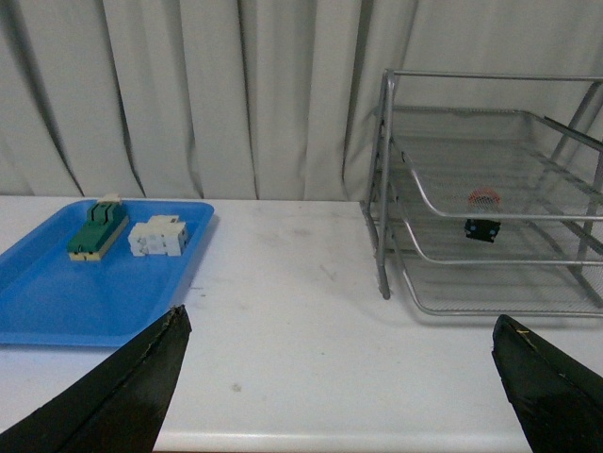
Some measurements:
### Of the spot at pixel (121, 41) and the spot at pixel (327, 358), which one is farther from the camera?
spot at pixel (121, 41)

### What's the distance to the spot at pixel (410, 319) from the camera position (cm)? No need to be exact. Number only.
47

### Does the spot at pixel (389, 287) lie beyond 70 centimeters of the camera?
no

### I'm wondering how far the spot at pixel (389, 287) is from the spot at pixel (327, 358). In cm, please. No need to be exact. Number only.
15

### I'm checking: the spot at pixel (238, 87) further than 100 centimeters from the camera?
no

### Depth to the spot at pixel (135, 264), please. In cm, please. No need to be exact. Number only.
56

### What's the as-the-crow-flies distance from the spot at pixel (238, 87) to the spot at pixel (121, 41) (cm)? No need to be exact. Number only.
19

